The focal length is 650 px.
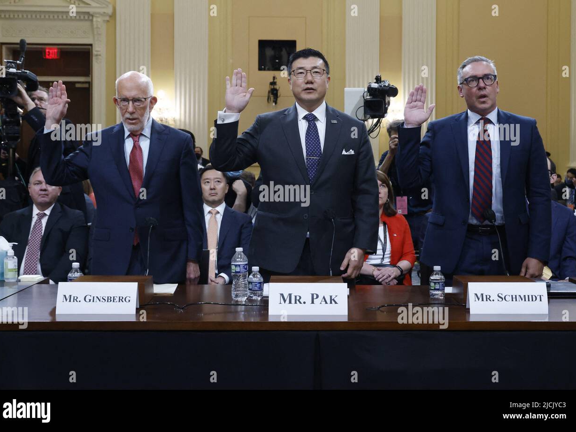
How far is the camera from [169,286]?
7.96 feet

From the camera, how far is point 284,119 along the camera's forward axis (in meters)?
2.54

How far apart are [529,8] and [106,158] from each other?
32.1 feet

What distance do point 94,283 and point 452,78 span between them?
9574 millimetres

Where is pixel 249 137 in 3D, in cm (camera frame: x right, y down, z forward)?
(-15, -30, 254)

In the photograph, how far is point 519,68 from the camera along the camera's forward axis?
1075 centimetres

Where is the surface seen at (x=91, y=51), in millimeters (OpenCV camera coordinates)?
(-3165, -2640, 10514)

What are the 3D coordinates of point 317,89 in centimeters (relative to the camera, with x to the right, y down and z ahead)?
(11, -47, 246)

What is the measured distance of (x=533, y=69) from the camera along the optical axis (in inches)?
425

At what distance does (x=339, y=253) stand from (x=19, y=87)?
1986 millimetres

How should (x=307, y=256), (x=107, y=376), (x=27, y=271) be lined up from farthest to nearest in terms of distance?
(x=27, y=271)
(x=307, y=256)
(x=107, y=376)

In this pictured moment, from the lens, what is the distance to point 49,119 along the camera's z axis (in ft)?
8.13

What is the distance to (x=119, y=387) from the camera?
1.80 m

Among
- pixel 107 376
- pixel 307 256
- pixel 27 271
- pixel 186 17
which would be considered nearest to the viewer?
pixel 107 376

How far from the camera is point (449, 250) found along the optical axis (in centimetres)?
259

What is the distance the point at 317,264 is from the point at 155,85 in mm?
8495

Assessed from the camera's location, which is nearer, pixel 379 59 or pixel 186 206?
pixel 186 206

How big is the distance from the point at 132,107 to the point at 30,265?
1.50 metres

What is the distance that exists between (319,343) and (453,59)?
9.68 meters

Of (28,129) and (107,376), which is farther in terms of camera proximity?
(28,129)

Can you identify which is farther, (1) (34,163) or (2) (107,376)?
(1) (34,163)

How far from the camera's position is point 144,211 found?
264 cm

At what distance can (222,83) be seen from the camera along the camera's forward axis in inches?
410
